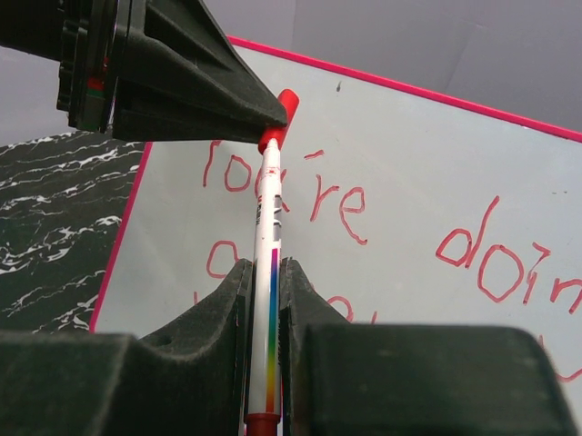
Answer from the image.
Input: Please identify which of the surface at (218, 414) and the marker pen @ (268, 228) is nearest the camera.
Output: surface at (218, 414)
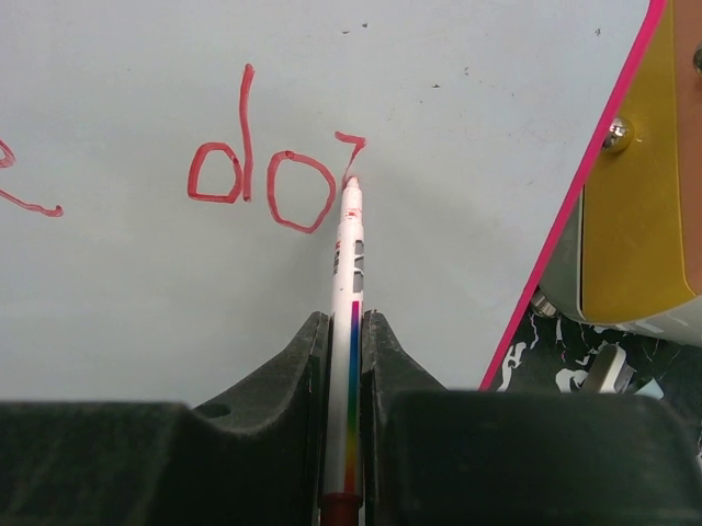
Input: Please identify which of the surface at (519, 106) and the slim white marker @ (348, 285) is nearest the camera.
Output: slim white marker @ (348, 285)
